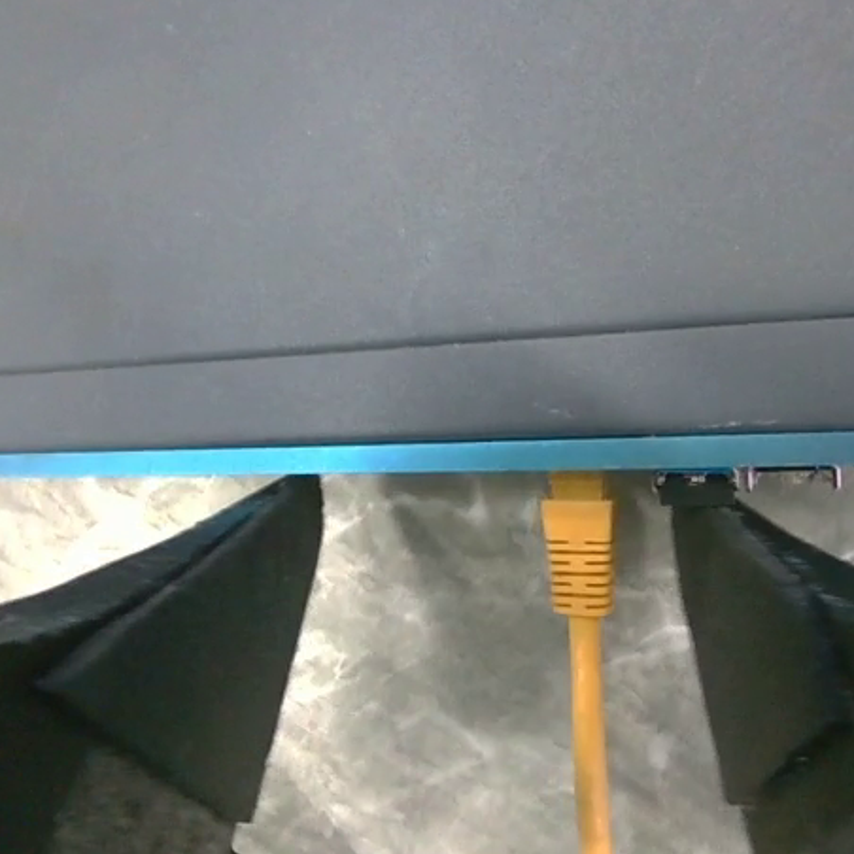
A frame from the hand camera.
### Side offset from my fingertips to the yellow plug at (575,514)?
1.5 centimetres right

